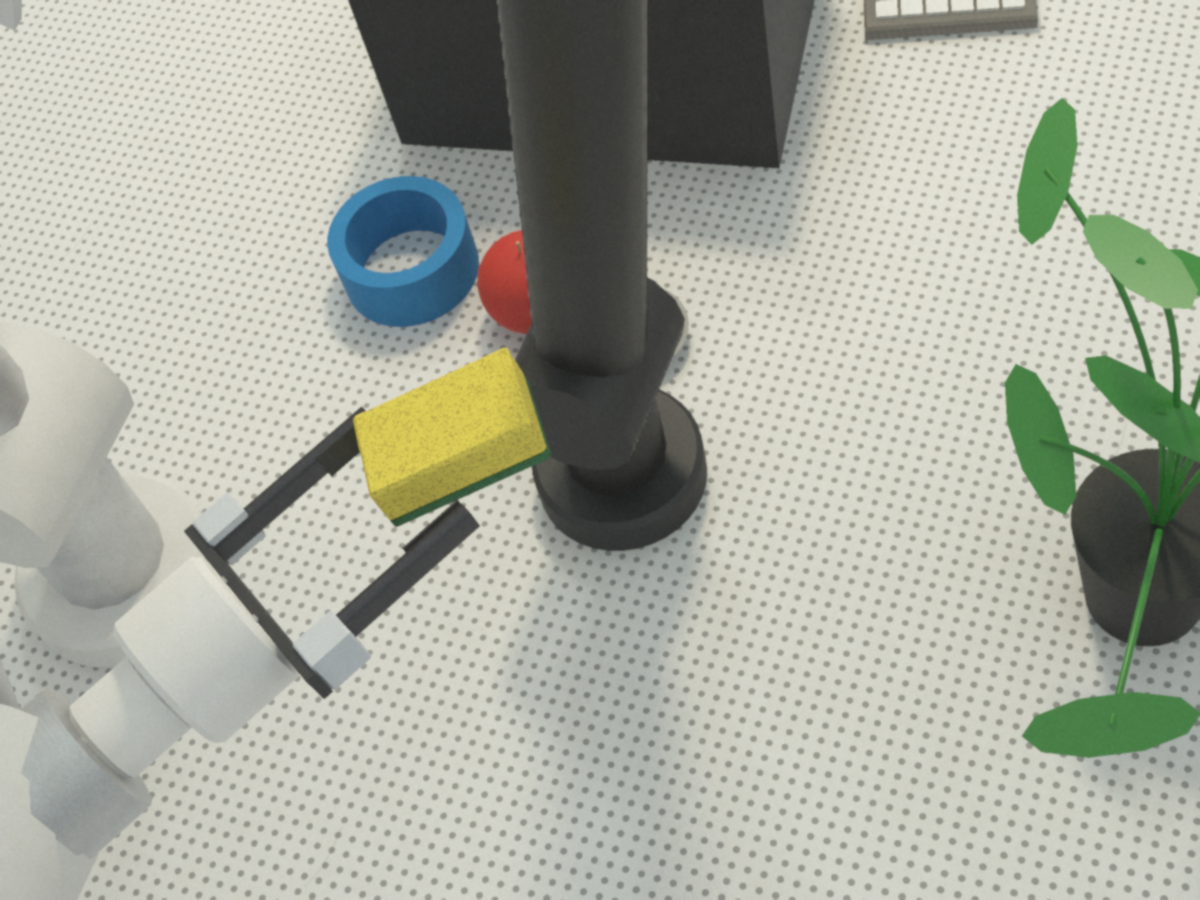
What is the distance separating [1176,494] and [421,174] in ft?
2.101

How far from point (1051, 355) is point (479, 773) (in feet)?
1.543

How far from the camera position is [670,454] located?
1.115 metres

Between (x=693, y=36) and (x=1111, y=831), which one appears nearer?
(x=1111, y=831)

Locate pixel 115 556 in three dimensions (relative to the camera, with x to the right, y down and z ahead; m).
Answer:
(-0.307, 0.067, 1.084)

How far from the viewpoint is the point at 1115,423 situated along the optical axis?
111.6 cm

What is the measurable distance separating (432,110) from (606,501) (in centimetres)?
37.5

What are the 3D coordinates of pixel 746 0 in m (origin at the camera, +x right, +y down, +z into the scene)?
(0.097, -0.298, 1.134)

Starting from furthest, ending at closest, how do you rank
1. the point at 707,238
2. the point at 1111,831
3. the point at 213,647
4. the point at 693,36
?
the point at 707,238, the point at 693,36, the point at 1111,831, the point at 213,647

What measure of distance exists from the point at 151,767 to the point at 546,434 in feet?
1.105

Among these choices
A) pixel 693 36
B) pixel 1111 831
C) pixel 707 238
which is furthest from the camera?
pixel 707 238

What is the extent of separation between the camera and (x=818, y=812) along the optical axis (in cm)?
101.0

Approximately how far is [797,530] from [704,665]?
111mm

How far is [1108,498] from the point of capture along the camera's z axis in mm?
988

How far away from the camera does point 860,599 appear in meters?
1.078

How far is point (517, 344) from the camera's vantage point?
48.20 inches

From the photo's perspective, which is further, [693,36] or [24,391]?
[693,36]

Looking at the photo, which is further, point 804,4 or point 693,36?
point 804,4

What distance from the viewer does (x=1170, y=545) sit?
967mm

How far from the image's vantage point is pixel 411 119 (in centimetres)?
131.5

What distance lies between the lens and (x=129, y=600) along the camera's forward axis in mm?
1120

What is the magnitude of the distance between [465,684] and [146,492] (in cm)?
26.4

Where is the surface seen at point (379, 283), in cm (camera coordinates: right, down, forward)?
(-15.6, -11.8, 121.1)
